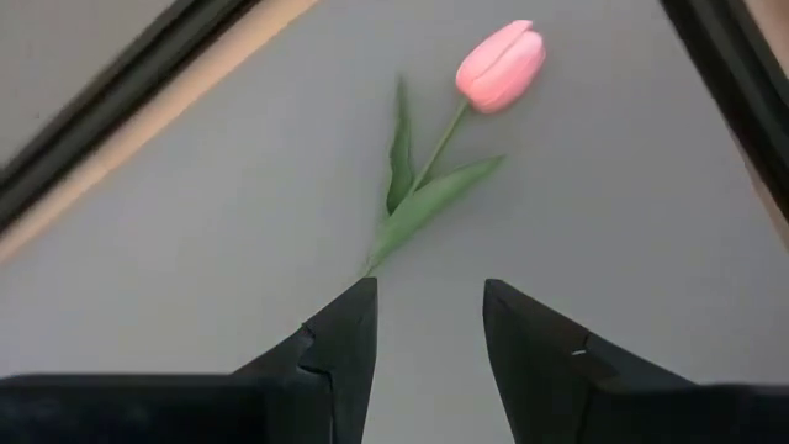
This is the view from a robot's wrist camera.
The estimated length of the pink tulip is 45 mm.
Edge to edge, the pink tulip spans 31 mm.
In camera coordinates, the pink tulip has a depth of 193 mm.
